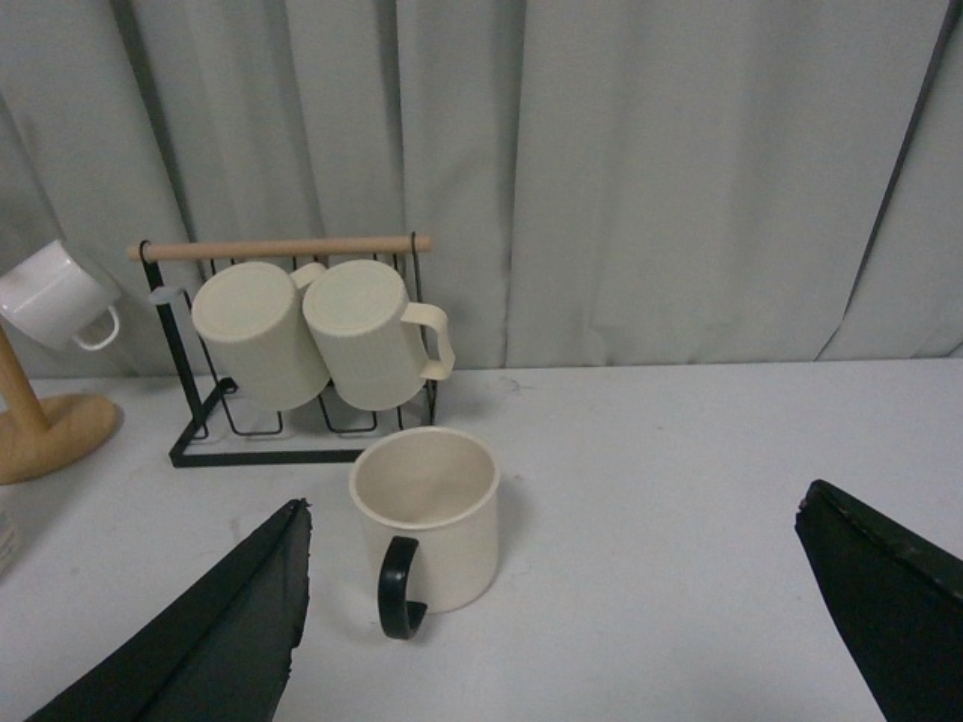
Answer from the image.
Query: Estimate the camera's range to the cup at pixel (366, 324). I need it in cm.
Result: 41.6 cm.
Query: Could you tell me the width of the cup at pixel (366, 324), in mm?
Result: 89 mm.
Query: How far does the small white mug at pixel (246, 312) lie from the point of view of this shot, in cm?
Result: 42.2 cm.
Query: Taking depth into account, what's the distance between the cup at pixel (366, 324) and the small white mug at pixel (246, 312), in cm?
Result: 8.7 cm.
